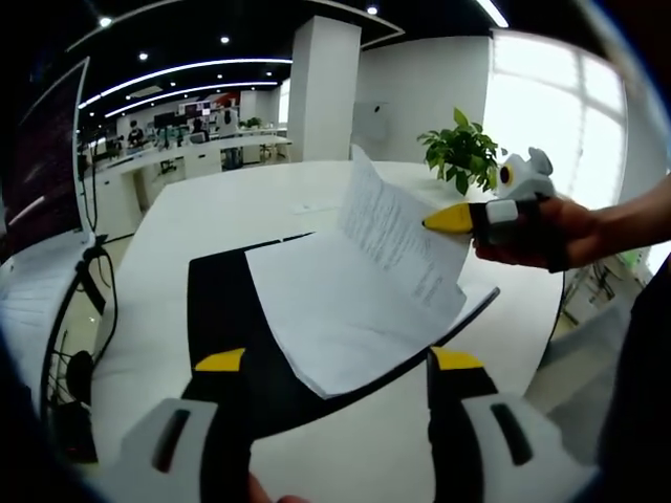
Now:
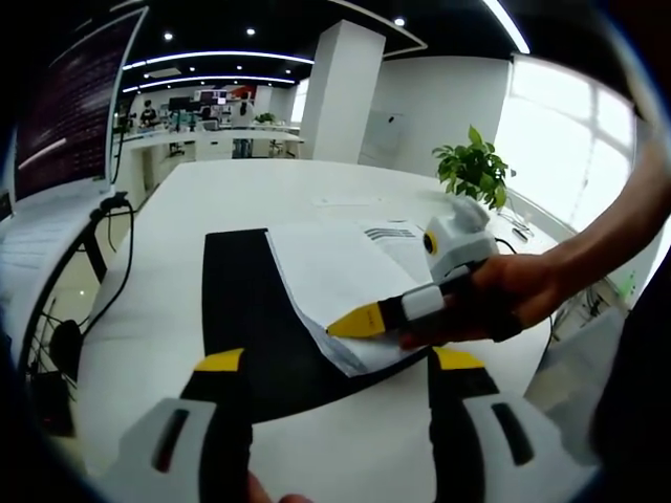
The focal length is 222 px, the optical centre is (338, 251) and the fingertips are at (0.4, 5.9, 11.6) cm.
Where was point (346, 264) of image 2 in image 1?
[324, 275]
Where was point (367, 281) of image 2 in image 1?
[343, 288]
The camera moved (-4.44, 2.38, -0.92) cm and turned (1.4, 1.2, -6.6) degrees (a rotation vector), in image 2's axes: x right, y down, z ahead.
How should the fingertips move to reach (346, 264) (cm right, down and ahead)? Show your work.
Match in image 1: (324, 275)
Lens distortion: small
Without the rotation = (324, 275) rotated by (-1.4, -1.2, 6.6) degrees = (316, 278)
Disparity in x = 316 − 346 = -30 px
Pixels from centre = 316 − 338 = -22 px
Depth = (focal length × move right − pixels from centre × move ahead) ÷ disparity = (222 × (-4.44) − (-22) × (-0.92)) ÷ (-30) = (-985.68 − 20.24) ÷ (-30) = -1005.92 ÷ (-30) = 33.5 cm
Right of the camera = (x − centre x) × depth ÷ focal length = (346 − 338) × 33.5 ÷ 222 = 1.2 cm
Down from the camera = (y − centre y) × depth ÷ focal length = (264 − 251) × 33.5 ÷ 222 = 2.0 cm
From the fingertips = (right, down, depth) − fingertips = (1.2, 2.0, 33.5) − (0.4, 5.9, 11.6) = (0.8, -3.9, 21.9) cm
Is that point where the fingertips would close? no
